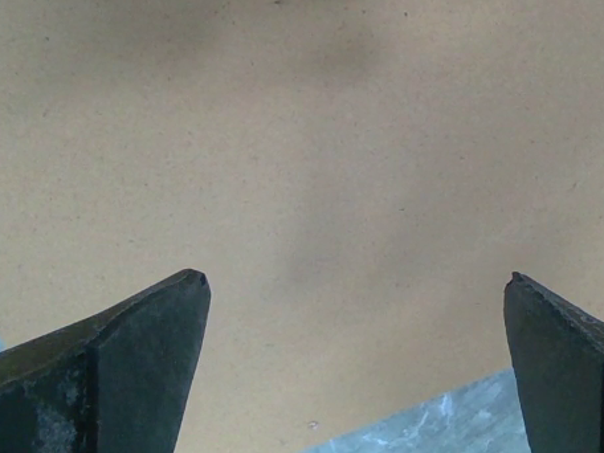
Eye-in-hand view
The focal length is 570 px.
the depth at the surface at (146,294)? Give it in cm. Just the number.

12.5

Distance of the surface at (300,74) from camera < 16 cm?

No.

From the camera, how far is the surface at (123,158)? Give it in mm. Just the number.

220

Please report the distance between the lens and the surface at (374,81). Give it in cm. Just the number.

21.5

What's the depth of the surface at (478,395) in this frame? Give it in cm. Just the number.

29.9

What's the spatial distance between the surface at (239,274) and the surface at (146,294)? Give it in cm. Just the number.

12.2

